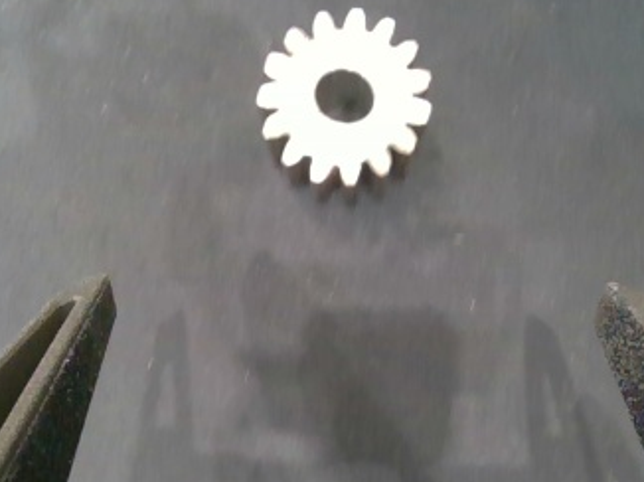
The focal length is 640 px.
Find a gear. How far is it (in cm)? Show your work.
Pixel: (344, 89)
Endpoints: (257, 97), (419, 97)
Span in the image = 419 - 257 = 162 px
True span ~ 3.9 cm
Depth = focal length * true span / span in the image = 640 * 3.9 / 162 = 15.4 cm
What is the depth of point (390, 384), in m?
0.177
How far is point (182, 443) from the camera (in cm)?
17.8
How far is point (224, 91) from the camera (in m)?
0.180
